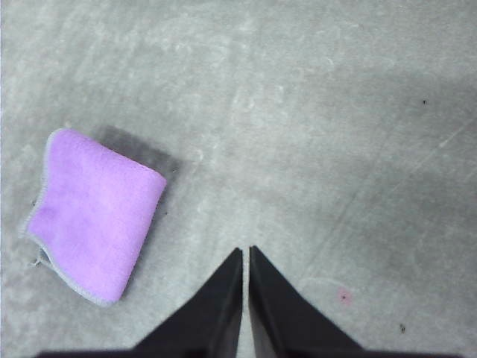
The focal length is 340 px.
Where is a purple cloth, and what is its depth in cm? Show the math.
Location: (90, 219)
Edge pixels: (62, 277), (111, 150)
Size in the image = √((111 - 62)² + (277 - 150)²) = 136 px
Physical size ≈ 10.7 cm
Depth = focal length · physical size / size in the image = 340 · 10.7 / 136 = 26.7 cm
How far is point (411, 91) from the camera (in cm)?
24.1
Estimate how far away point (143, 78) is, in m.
0.344
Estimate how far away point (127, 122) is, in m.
0.336
